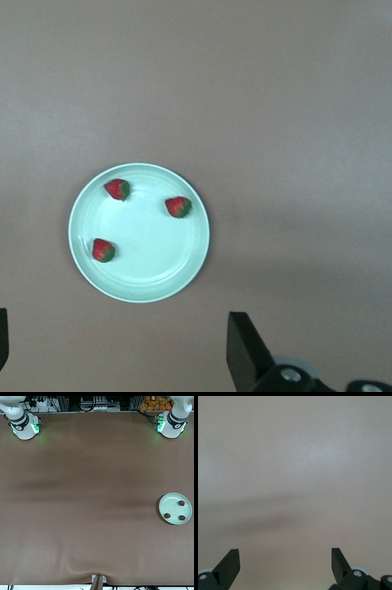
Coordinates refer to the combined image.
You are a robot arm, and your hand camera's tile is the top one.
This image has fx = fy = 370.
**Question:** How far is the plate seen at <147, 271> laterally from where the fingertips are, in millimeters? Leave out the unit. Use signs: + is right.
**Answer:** 19

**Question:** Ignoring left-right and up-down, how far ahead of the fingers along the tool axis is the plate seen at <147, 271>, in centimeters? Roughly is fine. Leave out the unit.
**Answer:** 38

